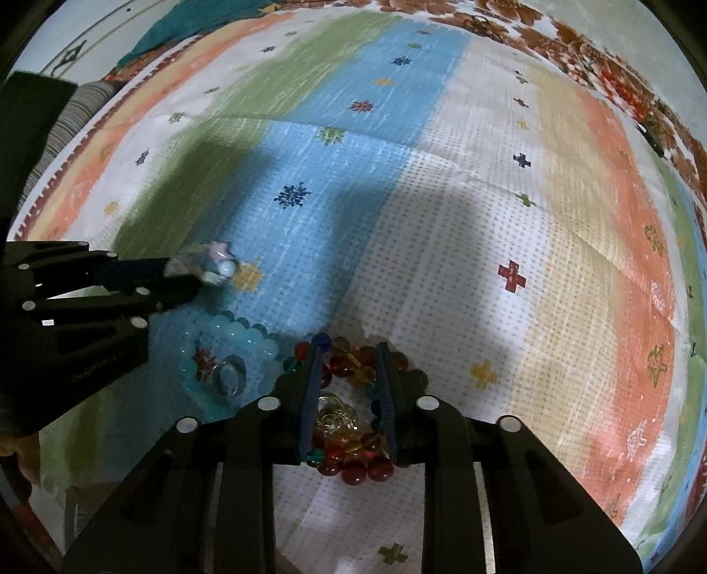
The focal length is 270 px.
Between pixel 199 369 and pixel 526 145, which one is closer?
pixel 199 369

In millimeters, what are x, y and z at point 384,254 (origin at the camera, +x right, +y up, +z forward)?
(17, 18, 146)

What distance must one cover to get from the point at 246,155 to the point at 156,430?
0.20 meters

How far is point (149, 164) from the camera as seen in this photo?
184 millimetres

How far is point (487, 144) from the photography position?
17.5cm

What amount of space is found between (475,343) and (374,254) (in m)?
0.07

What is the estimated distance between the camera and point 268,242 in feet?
0.51

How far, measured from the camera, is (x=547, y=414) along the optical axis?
0.11 meters

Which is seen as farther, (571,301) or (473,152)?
(473,152)

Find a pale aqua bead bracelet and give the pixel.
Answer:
(230,340)

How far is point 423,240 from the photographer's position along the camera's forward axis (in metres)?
0.15

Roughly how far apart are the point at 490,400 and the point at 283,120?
0.812 ft

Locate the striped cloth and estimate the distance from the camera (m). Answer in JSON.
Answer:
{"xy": [442, 199], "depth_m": 0.154}

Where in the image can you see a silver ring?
(228, 378)

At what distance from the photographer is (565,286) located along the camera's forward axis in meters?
0.13

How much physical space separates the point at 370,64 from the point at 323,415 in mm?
326

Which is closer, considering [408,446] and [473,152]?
[408,446]

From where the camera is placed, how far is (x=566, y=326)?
0.418 ft

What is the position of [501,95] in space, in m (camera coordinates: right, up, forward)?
(0.160, 0.208, 0.204)

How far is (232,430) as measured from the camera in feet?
0.20
